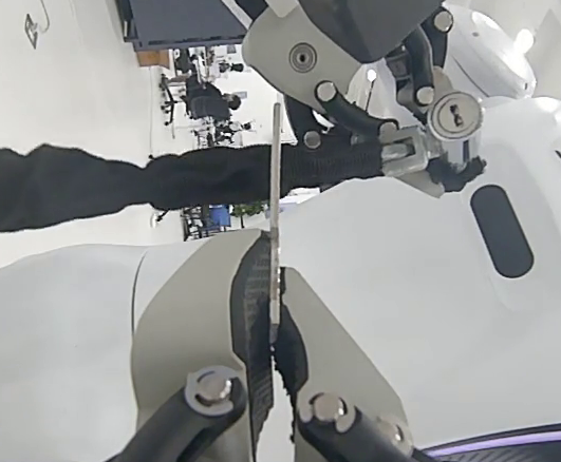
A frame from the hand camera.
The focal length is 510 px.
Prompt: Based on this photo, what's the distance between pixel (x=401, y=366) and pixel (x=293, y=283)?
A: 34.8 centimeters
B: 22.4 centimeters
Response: B

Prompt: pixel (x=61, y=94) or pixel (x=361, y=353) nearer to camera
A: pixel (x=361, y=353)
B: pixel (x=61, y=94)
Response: A

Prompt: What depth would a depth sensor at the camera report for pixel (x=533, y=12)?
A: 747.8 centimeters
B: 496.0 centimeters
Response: B

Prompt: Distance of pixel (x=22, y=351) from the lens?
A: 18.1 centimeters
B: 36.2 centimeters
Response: B

